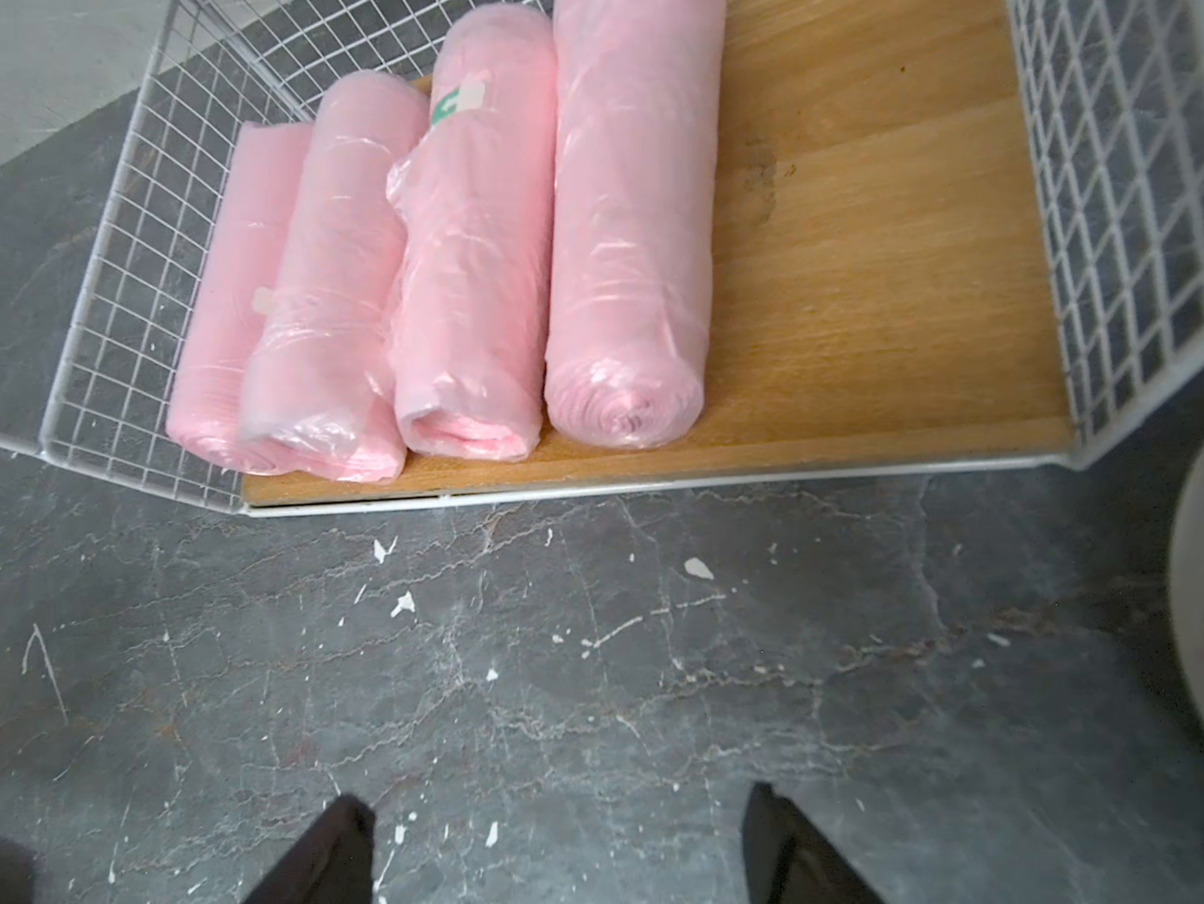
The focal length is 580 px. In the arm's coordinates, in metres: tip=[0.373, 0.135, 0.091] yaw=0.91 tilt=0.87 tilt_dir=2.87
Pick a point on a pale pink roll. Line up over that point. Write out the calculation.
Pale pink roll: at (636, 22)
Going straight down, the gripper lands at: (686, 771)
Gap right in the picture ≈ 0.012 m, ignoring height (the point only appears left of the landing spot because of the viewpoint)
Gap up in the picture ≈ 0.184 m
Picture right, in the arm's axes = (cos(yaw), sin(yaw)) = (cos(0.91), sin(0.91)) = (0.614, 0.790)
Picture up, in the arm's axes = (-sin(yaw), cos(yaw)) = (-0.790, 0.614)
Move = gap right * picture right + gap up * picture up = 0.012 * (0.614, 0.790) + 0.184 * (-0.790, 0.614) = (-0.138, 0.122) m
New position = tip + move = (0.373, 0.135) + (-0.138, 0.122) = (0.235, 0.257) m
Length of the move = sqrt((-0.138)^2 + 0.122^2) = 0.184 m
Lined up before moving (within 0.02 m)? 0.184 >= 0.02, so no
